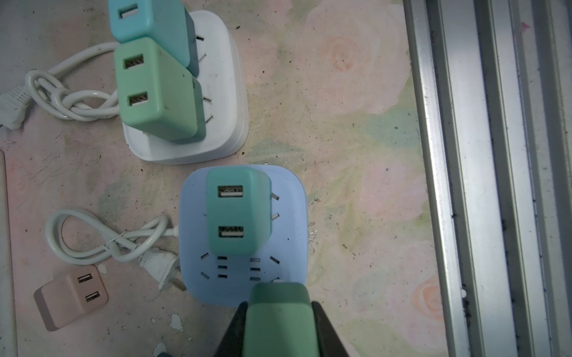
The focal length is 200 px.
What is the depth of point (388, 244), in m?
0.153
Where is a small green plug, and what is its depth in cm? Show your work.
Pixel: (279, 333)
Edge pixels: (245, 319), (315, 319)
Size in the image = 315 - 245 = 70 px
Actual size ≈ 2.5 cm
Distance from the camera = focal length · actual size / size in the image = 200 · 2.5 / 70 = 7.1 cm
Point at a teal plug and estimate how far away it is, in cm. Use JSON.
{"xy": [235, 214], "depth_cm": 9.2}
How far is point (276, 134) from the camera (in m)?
0.165
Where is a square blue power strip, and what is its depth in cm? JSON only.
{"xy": [290, 247], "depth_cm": 13.4}
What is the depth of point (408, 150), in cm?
15.0
